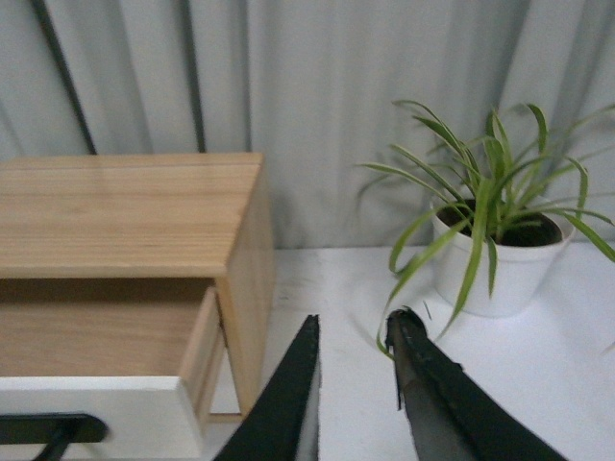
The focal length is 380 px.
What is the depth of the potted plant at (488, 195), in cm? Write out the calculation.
Real size: about 28.9 cm
Opposite edges: (488, 114), (488, 314)
Size in pixels = 314 - 114 = 200 px
Distance = focal length * real size / size in pixels = 380 * 28.9 / 200 = 54.9 cm
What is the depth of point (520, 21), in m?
0.491
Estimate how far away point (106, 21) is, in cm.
47.2
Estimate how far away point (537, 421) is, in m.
0.407
